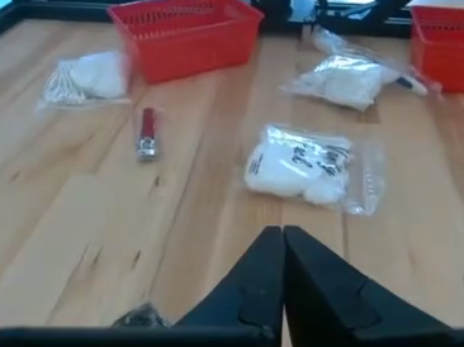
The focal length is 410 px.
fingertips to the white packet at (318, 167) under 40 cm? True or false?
True
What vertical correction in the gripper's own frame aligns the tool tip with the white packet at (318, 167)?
Down 5.0 cm
